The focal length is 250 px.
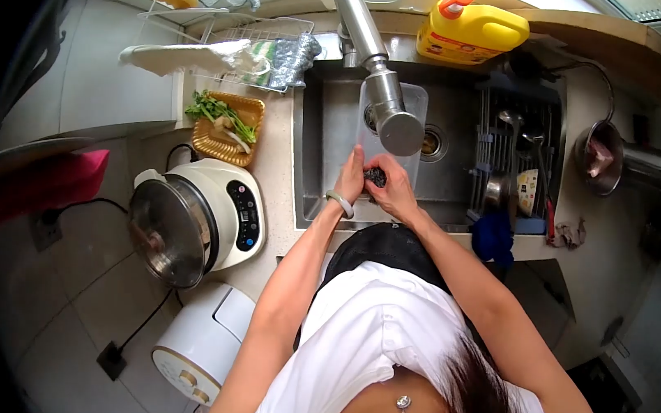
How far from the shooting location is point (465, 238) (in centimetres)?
51.1

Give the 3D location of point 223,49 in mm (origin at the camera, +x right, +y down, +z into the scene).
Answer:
(-126, -176, 225)

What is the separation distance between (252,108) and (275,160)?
128 millimetres

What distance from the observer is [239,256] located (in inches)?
21.99

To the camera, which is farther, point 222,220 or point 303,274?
point 222,220

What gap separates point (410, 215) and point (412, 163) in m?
0.125

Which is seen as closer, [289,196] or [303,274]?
[303,274]

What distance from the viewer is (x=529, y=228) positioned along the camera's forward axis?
1.611 feet

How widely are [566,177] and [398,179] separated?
19.27 inches

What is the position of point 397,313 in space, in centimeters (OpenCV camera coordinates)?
(8.2, 13.4, 28.9)

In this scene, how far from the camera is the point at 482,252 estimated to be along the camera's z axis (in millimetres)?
513

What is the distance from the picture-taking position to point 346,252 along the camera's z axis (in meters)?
0.455

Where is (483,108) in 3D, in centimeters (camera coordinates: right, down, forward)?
(36.0, -24.9, 50.0)

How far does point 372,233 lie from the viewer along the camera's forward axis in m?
0.443

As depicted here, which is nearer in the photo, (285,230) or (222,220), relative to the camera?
(222,220)

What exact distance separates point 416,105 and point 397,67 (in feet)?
2.654

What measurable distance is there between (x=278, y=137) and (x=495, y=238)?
54.7cm

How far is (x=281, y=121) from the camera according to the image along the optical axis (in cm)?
52.5

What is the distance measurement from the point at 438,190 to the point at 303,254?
490 mm

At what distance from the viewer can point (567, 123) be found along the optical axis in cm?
40.8

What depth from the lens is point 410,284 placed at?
0.395m
